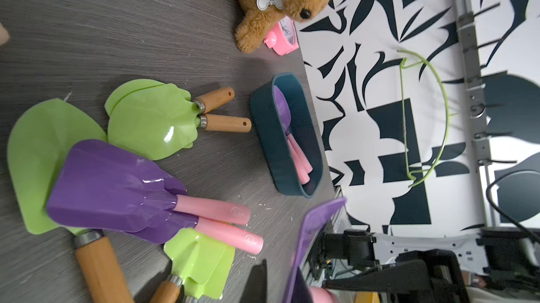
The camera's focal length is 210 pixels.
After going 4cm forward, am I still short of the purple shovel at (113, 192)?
Yep

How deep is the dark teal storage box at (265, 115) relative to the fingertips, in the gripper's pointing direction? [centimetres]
Roughly 31.6cm ahead of the tips.

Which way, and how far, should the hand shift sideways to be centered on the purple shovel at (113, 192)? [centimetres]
Something like 13.6cm left.

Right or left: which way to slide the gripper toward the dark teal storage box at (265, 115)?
Left, as far as I can tell.

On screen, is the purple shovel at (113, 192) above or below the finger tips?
In the frame, the purple shovel at (113, 192) is above the finger tips.

